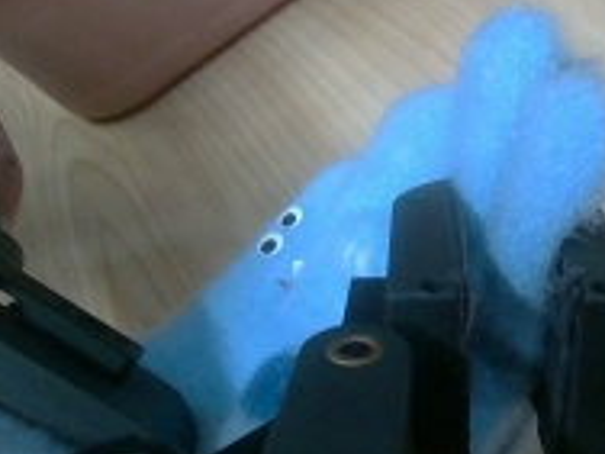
(1) Is the spot at pixel (448, 262) more than 40 millimeters from where the picture was taken?
Solution: Yes
(2) Is the spot at pixel (123, 210) more than 600 millimeters from where the picture was taken?
Solution: No
(3) Is the spot at pixel (320, 85) more than 500 millimeters from where the picture was taken?
Solution: No
(4) Is the spot at pixel (114, 94) more than 360 millimeters from where the picture was taken?
Solution: No
